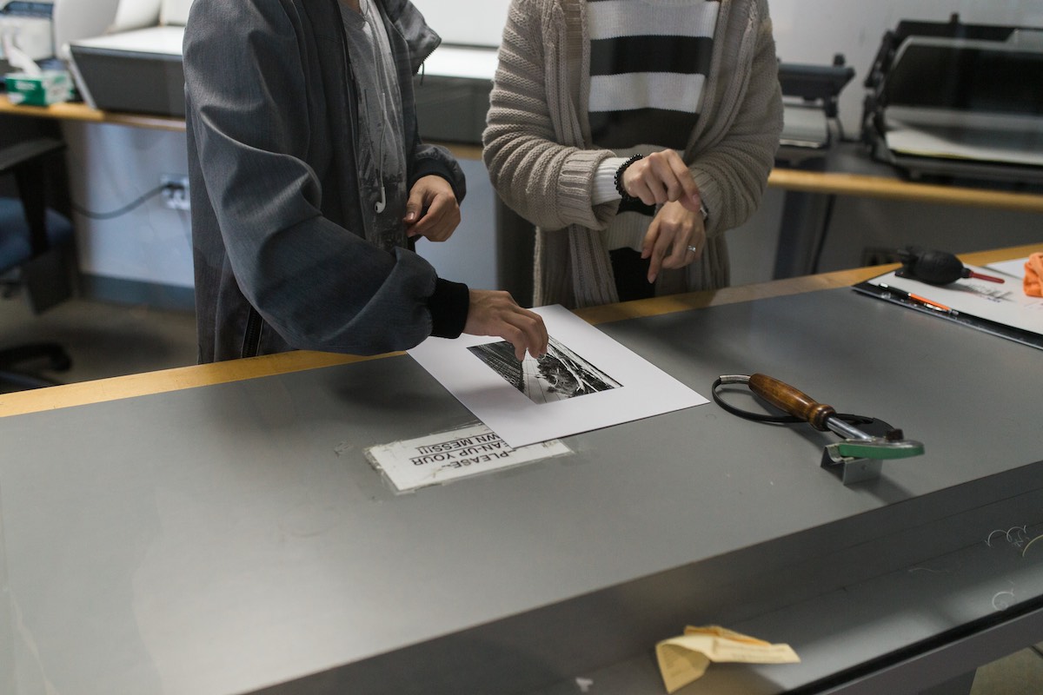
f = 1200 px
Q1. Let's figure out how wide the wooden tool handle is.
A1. 0.03 meters

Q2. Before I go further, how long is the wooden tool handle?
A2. 0.12 meters

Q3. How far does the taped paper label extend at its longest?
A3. 0.26 meters

